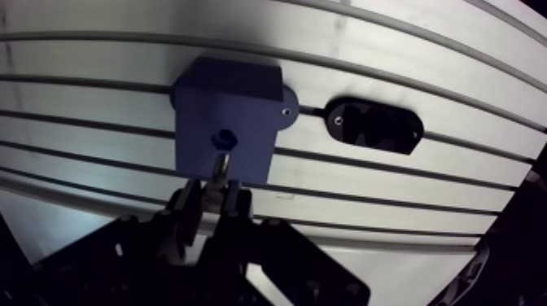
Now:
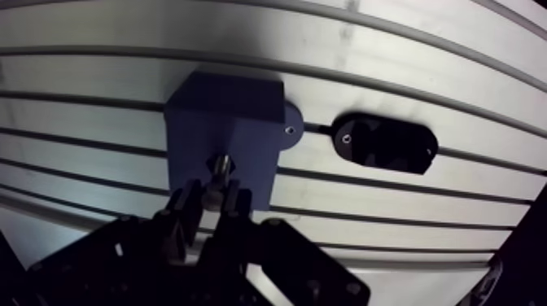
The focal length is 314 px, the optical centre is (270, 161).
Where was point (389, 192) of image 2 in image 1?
[378, 173]
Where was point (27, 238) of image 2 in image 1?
[28, 220]
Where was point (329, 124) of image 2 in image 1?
[322, 107]
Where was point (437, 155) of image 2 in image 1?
[423, 139]
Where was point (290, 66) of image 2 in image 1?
[287, 53]
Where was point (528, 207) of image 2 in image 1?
[513, 193]
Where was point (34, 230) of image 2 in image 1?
[36, 212]
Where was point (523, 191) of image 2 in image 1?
[508, 177]
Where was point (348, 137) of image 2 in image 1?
[340, 119]
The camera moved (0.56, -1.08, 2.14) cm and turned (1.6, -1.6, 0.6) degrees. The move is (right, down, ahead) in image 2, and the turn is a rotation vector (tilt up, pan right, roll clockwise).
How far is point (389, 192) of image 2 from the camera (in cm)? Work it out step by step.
Match in image 1: (378, 173)
Lens distortion: too large to triangulate
Depth: about 30.7 cm
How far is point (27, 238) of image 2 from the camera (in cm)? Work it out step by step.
Match in image 1: (28, 220)
Lens distortion: too large to triangulate
Depth: about 37.2 cm
